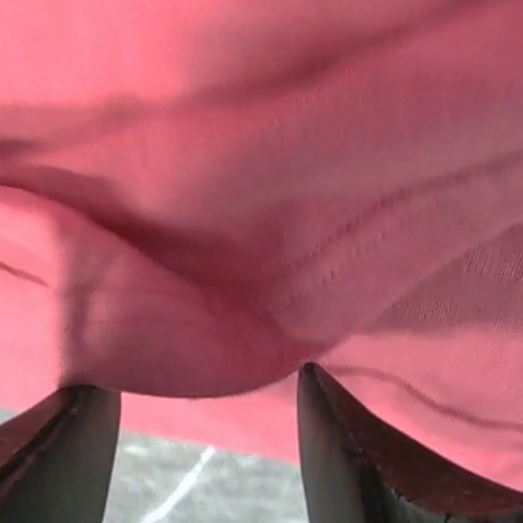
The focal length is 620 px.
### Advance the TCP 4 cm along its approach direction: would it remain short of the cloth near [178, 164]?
No

